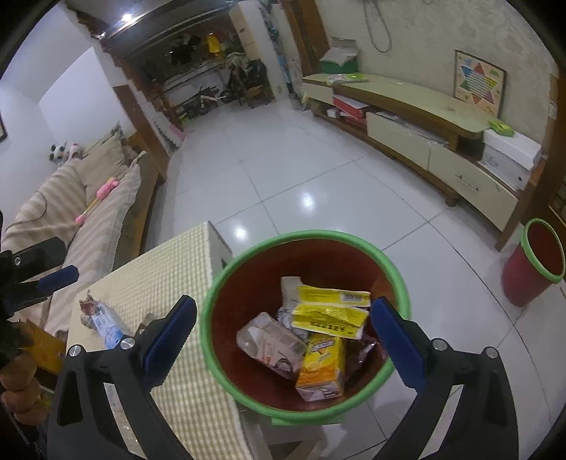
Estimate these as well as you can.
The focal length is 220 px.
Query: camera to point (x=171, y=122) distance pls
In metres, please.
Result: 2.724 metres
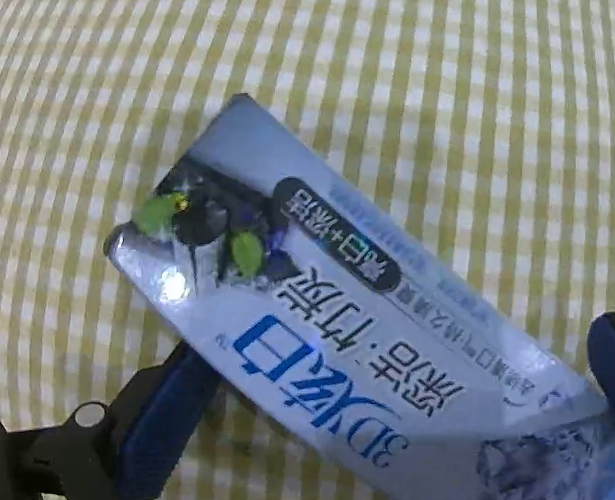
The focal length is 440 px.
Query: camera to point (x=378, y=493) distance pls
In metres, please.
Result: 0.110 metres
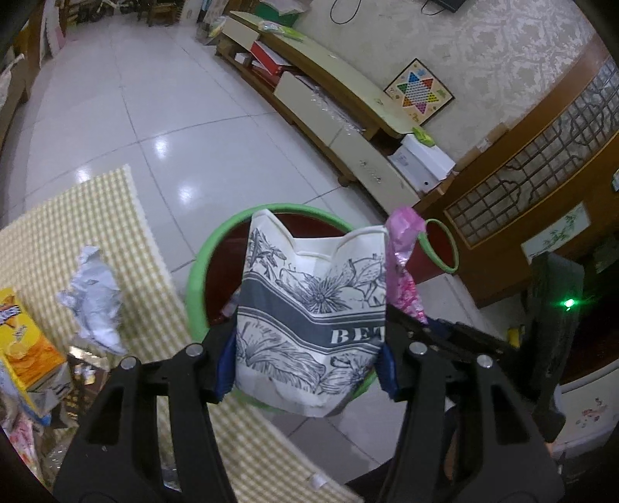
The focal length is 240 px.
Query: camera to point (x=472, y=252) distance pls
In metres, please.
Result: 1.128 metres
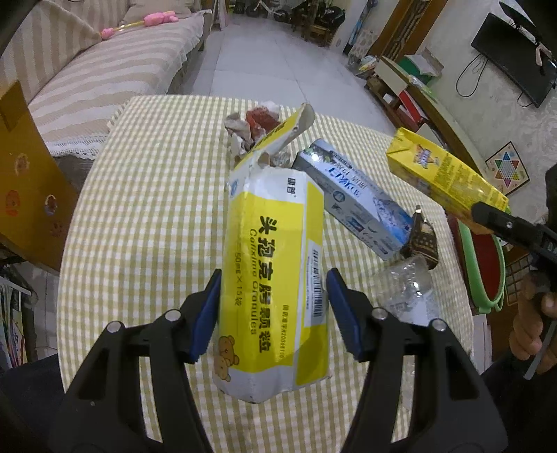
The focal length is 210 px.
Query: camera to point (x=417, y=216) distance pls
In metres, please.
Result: 0.238 metres
